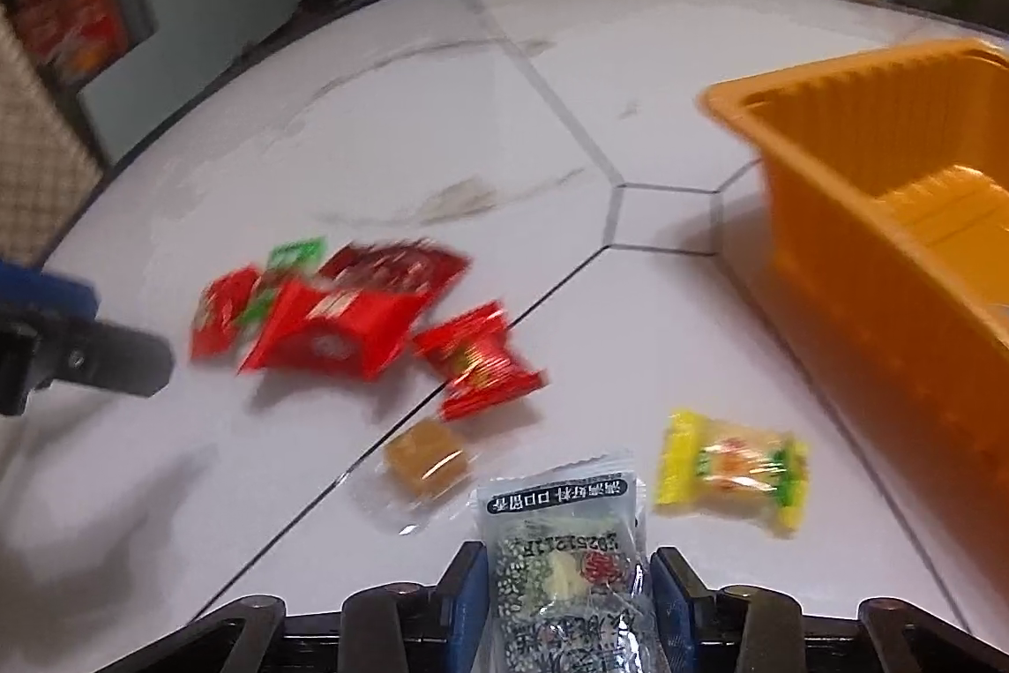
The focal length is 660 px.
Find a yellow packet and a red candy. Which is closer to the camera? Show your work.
Yellow packet: pixel (750, 471), depth ≈ 18.5 cm
Red candy: pixel (471, 352), depth ≈ 21.1 cm
Comparison: 18.5 < 21.1
Answer: yellow packet
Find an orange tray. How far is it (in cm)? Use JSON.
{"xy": [941, 189], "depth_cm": 28.1}
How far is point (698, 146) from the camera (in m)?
0.308
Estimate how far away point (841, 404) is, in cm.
21.2
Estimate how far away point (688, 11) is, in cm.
43.1
